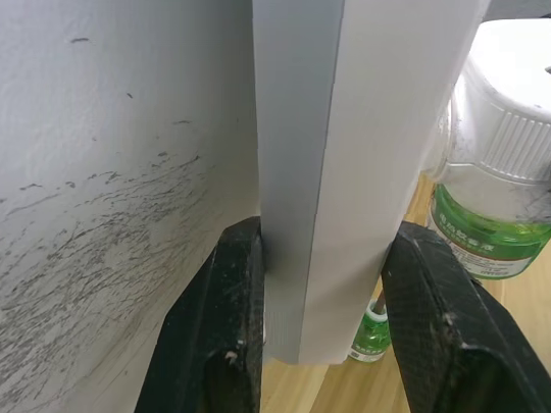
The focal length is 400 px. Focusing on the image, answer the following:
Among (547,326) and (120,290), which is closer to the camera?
(120,290)

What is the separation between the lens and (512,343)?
60 millimetres

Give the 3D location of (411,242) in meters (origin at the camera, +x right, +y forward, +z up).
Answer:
(0.026, 0.076, -0.007)

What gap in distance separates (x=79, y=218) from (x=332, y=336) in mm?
71

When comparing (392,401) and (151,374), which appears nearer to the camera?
(151,374)

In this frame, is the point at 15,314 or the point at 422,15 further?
the point at 15,314

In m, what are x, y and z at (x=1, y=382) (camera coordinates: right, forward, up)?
(-0.056, 0.084, -0.036)

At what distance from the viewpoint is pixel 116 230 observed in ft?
0.304

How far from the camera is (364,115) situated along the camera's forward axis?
0.061m

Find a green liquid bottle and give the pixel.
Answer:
(492, 243)

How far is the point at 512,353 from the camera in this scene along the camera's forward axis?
0.059 meters

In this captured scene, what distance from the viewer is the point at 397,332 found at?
79 mm

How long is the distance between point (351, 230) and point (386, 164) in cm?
1.6

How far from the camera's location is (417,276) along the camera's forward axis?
0.070m

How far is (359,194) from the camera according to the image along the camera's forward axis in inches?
2.78

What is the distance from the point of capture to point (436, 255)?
72 millimetres
